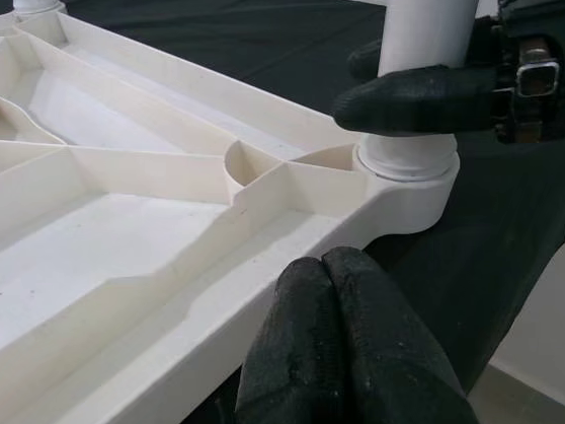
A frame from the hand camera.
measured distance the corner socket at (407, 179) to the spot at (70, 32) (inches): 16.5
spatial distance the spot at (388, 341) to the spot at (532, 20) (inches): 5.6
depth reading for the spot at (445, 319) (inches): 7.4
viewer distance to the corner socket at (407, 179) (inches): 8.1
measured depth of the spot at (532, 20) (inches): 5.7
